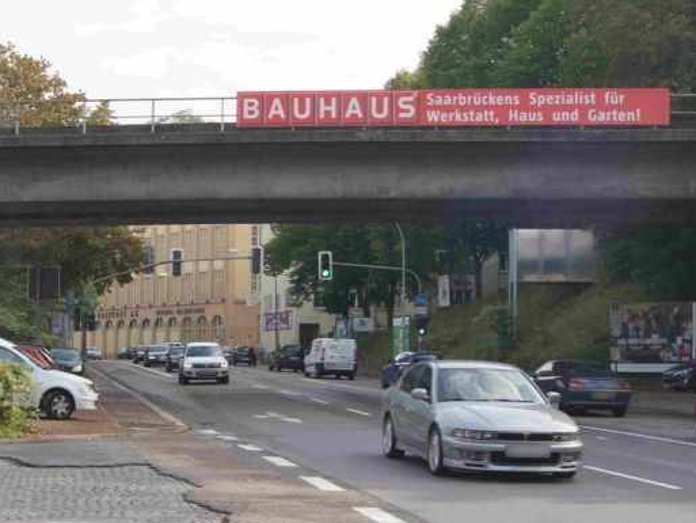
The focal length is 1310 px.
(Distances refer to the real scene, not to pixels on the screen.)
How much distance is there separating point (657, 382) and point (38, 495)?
37492 mm

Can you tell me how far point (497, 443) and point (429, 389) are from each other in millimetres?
1715

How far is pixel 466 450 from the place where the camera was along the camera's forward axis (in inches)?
581

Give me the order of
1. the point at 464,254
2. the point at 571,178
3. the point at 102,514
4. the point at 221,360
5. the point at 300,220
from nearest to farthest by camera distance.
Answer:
the point at 102,514
the point at 571,178
the point at 300,220
the point at 221,360
the point at 464,254

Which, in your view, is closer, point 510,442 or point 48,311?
point 510,442

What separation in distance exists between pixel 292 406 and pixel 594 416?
25.0 feet

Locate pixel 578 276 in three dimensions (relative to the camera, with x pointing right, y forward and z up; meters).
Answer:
(9.41, 53.67, -0.61)

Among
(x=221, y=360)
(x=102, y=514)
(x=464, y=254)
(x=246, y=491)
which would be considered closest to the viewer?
(x=102, y=514)

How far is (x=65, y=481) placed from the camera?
14.1 m

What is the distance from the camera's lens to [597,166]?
34.8 meters

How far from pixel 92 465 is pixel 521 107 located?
2161 centimetres

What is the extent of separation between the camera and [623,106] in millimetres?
34980

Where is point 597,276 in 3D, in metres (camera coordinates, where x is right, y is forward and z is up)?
(10.28, 54.14, -0.62)

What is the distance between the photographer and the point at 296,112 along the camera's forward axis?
3550cm

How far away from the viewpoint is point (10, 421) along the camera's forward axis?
68.0 ft

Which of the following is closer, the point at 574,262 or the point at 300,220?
the point at 300,220

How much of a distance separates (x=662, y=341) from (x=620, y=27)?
1037 centimetres

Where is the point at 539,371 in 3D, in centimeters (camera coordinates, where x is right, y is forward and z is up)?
(481, 3301, -276)

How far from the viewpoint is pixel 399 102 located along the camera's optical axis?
115 ft

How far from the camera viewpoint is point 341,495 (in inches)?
519

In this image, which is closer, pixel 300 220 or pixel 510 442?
pixel 510 442

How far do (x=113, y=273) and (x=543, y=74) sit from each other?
20140 millimetres

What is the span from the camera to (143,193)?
35680 millimetres
